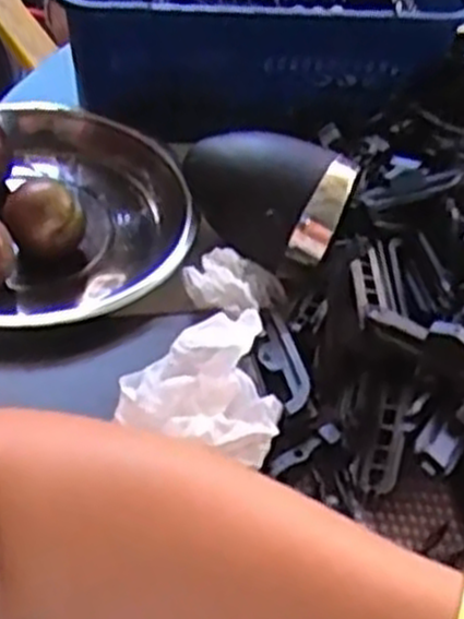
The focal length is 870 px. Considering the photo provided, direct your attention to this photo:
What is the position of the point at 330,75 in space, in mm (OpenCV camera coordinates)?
(60, -145, 534)

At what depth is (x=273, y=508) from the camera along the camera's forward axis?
0.280m

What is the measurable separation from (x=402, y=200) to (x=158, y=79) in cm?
17.0

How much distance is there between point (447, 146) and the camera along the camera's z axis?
1.538 feet

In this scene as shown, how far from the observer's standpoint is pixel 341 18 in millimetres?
499

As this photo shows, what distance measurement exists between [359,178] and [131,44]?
156mm

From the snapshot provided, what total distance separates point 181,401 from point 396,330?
0.324 ft

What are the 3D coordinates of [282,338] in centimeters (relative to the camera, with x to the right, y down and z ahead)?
(2.3, 1.3, 41.8)

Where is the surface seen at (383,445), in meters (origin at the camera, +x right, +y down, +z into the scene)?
(0.065, 0.058, 0.386)

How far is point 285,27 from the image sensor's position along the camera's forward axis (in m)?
0.496

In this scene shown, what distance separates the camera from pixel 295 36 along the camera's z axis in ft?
1.652

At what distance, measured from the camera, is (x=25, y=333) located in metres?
0.401

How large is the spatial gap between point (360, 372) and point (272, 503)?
12.7 cm

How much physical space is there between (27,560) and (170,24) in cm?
31.7

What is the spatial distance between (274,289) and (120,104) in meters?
0.172

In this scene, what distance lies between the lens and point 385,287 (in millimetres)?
414

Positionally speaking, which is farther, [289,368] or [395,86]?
[395,86]

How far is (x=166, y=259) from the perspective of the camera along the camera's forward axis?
17.35 inches

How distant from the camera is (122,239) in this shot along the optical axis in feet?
1.587
